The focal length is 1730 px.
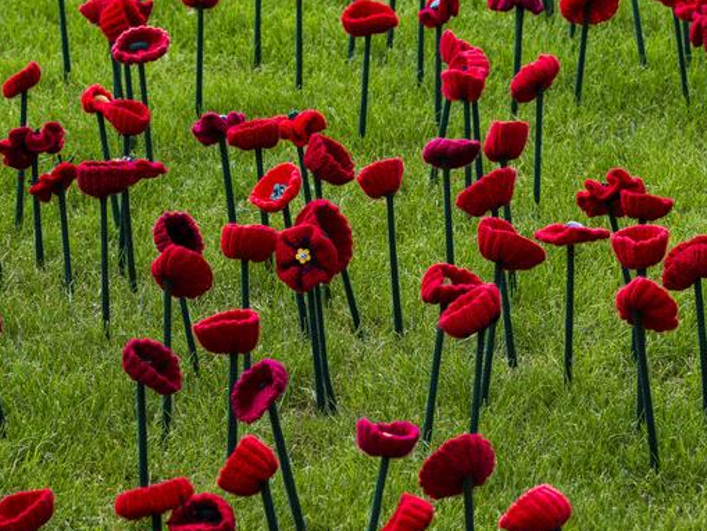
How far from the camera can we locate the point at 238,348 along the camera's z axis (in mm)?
3658

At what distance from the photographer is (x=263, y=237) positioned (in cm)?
406

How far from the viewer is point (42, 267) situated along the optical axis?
5.16m

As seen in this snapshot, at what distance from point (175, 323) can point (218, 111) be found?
52.7 inches

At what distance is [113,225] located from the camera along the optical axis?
5.37 metres

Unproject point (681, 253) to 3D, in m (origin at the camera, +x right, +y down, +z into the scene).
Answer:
(0.74, -0.03, 3.88)

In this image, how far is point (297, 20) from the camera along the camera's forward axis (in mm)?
6106

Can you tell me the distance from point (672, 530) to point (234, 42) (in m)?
3.17

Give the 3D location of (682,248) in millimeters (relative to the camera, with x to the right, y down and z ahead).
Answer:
(736, -39, 3865)

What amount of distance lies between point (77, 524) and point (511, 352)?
4.11 feet

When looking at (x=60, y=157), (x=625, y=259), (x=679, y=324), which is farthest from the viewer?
(x=60, y=157)

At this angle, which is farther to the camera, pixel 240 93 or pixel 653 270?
pixel 240 93

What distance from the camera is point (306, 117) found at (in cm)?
470

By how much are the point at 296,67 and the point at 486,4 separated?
2.88 ft

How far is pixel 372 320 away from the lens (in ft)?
16.0

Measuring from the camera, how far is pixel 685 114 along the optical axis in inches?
232

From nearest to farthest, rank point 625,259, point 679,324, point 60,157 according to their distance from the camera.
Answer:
point 625,259, point 679,324, point 60,157

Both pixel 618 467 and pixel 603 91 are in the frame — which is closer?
pixel 618 467

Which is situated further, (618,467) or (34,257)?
(34,257)

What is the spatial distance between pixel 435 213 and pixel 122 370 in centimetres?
121

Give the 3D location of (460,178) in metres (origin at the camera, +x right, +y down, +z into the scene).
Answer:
(0.34, -0.28, 5.57)

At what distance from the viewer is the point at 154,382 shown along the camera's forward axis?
3700mm

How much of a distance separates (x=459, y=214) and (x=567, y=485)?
4.79 feet
